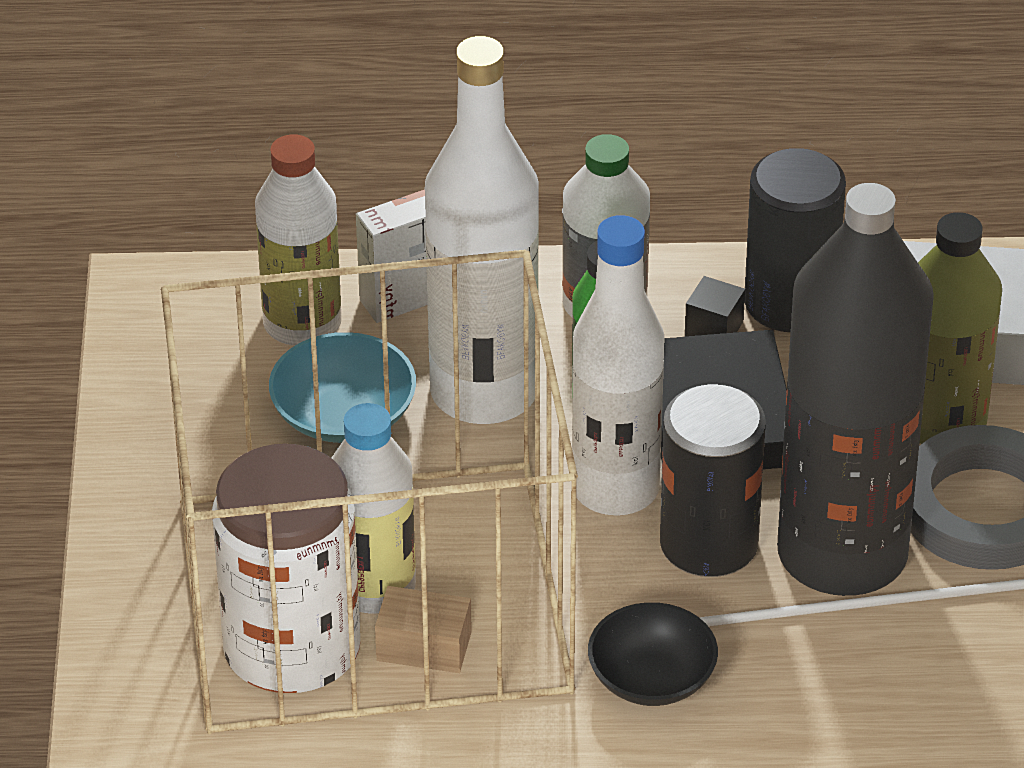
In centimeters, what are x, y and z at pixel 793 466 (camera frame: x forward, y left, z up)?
(251.9, -18.2, -5.3)

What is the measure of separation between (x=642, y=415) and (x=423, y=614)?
0.745 ft

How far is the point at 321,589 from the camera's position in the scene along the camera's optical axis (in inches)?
96.27

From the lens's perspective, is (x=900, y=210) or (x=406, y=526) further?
(x=900, y=210)

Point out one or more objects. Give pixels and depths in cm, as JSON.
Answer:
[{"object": "jar", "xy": [295, 565], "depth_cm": 242.1}]

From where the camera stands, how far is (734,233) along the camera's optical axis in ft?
13.02

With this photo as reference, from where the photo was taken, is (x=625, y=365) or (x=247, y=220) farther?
(x=247, y=220)

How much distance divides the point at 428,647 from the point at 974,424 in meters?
0.44

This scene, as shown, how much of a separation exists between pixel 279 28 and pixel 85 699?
5.909ft

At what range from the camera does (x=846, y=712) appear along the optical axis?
2497 millimetres

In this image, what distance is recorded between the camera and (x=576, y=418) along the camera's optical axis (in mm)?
2585

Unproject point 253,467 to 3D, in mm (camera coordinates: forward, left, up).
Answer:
(2449, 163, -53)

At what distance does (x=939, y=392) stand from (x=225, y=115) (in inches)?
63.53

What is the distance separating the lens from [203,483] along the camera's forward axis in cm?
264.8

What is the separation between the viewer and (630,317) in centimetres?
251.4

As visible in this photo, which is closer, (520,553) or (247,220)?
(520,553)

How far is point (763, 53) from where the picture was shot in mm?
4176

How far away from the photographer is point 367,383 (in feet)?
8.89
